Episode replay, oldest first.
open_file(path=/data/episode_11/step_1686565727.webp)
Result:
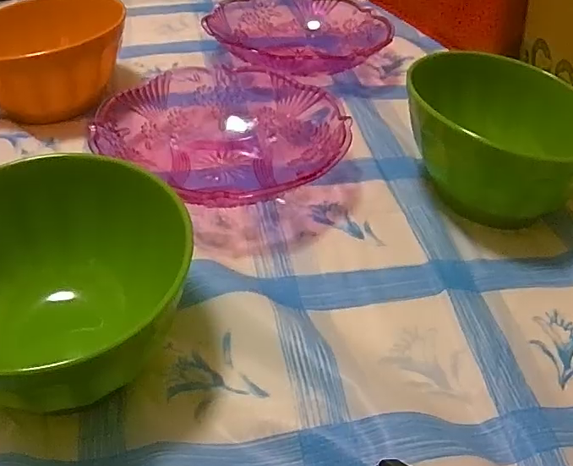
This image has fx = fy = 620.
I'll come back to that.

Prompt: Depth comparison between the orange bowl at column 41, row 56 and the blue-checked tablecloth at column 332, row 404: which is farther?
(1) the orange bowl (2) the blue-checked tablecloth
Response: 1

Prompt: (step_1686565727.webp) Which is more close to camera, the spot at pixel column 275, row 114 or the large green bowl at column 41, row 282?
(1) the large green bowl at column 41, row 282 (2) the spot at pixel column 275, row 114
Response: 1

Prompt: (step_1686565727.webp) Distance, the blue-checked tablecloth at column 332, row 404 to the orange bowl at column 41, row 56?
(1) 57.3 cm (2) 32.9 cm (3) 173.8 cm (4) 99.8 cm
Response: 2

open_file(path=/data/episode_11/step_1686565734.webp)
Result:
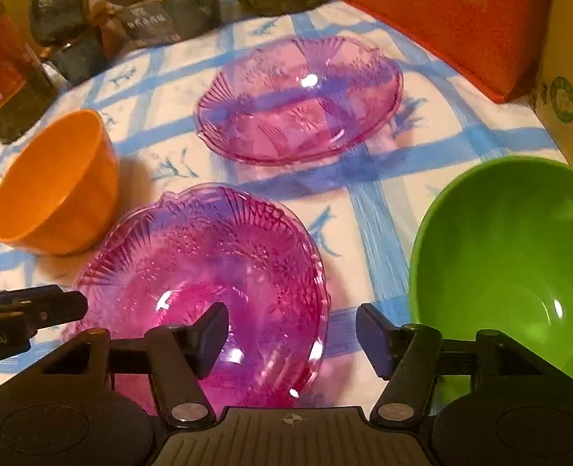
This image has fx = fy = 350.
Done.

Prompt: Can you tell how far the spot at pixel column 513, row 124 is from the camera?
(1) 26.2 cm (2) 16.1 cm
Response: 1

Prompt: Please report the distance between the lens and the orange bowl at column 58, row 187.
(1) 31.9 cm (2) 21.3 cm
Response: 1

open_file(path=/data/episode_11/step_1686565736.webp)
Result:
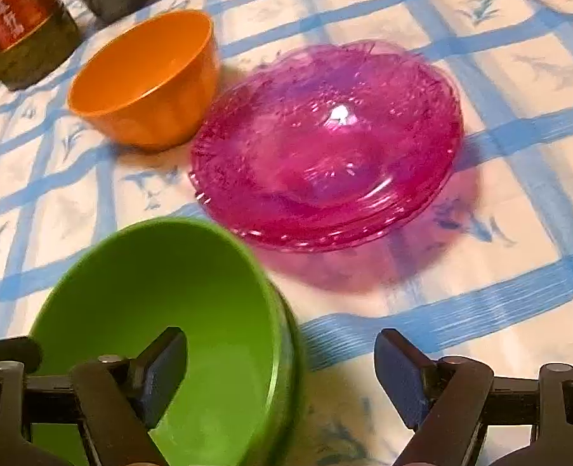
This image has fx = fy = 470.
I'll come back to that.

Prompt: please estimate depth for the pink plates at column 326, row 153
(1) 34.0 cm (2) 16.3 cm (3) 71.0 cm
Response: 1

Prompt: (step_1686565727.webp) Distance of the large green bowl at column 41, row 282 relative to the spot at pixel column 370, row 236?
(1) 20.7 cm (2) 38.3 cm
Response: 1

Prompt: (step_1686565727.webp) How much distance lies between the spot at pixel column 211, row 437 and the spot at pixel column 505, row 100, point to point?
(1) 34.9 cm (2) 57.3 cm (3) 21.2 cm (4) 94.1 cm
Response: 1

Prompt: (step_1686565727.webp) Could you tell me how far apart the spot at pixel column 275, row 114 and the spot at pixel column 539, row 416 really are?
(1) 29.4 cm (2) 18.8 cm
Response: 1

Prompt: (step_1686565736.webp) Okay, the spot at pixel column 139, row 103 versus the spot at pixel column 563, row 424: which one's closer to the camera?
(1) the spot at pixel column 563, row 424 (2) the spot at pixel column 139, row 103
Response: 1

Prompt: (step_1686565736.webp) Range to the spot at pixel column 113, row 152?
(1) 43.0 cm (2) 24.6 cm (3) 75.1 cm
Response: 1

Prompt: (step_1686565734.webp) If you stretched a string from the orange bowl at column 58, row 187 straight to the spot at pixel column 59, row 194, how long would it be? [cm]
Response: 0.8 cm

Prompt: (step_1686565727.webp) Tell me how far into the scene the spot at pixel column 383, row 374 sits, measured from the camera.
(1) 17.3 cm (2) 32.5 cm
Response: 2

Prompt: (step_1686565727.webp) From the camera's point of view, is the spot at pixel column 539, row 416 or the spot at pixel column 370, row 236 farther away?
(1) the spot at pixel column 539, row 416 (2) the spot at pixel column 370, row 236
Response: 2

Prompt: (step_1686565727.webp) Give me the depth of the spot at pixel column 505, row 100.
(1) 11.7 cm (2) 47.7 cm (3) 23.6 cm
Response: 2

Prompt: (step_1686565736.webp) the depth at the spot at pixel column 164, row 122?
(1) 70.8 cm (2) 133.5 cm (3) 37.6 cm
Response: 3

